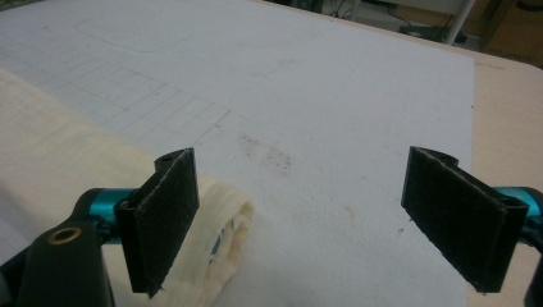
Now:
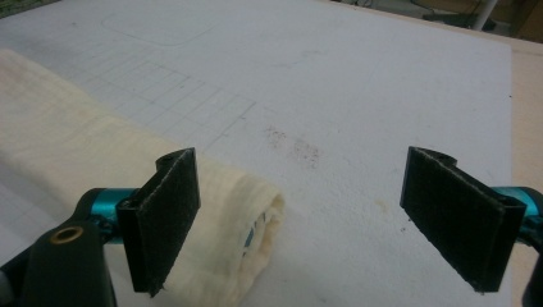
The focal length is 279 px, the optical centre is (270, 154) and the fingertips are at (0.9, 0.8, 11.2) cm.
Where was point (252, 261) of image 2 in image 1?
[220, 268]
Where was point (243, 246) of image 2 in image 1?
[210, 253]
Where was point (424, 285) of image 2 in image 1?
[388, 288]
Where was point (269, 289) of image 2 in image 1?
[237, 296]
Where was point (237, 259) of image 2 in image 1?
[203, 266]
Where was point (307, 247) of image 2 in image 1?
[276, 253]
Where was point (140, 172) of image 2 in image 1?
[110, 180]
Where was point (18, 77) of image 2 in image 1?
out of view
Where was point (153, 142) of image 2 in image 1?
[124, 150]
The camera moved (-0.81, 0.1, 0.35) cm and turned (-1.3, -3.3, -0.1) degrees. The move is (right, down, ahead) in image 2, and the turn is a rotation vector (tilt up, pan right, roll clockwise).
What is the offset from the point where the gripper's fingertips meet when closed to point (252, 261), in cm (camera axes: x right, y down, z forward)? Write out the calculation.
Match in image 1: (220, 268)
Lens distortion: small, but the shift is too small to rely on once the turn is undone
Depth by eye ≈ 14.0 cm
Right of the camera = (x - centre x) * depth / focal length = (252 - 270) * 14.0 / 279 = -0.9 cm
Down from the camera = (y - centre y) * depth / focal length = (261 - 154) * 14.0 / 279 = 5.4 cm
Offset = (right, down, depth) - fingertips = (-0.9, 5.4, 14.0) - (0.9, 0.8, 11.2) = (-1.8, 4.6, 2.8) cm
Between the fingers? no
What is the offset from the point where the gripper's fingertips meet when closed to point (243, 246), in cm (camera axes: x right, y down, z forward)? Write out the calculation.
Match in image 1: (210, 253)
Lens distortion: small
Corrected for the turn = (210, 253) rotated by (1.3, 3.3, 0.1) degrees = (227, 245)
Disparity in x = 227 - 243 = -16 px
Pixels from centre = 227 - 270 = -43 px
Depth = (focal length * move right - pixels from centre * move ahead) / disparity = (279 * (-0.81) - (-43) * 0.35) / (-16) = (-225.99 - (-15.05)) / (-16) = -210.94 / (-16) = 13.2 cm
Right of the camera = (x - centre x) * depth / focal length = (243 - 270) * 13.2 / 279 = -1.3 cm
Down from the camera = (y - centre y) * depth / focal length = (246 - 154) * 13.2 / 279 = 4.4 cm
Offset = (right, down, depth) - fingertips = (-1.3, 4.4, 13.2) - (0.9, 0.8, 11.2) = (-2.2, 3.6, 2.0) cm
Between the fingers? no
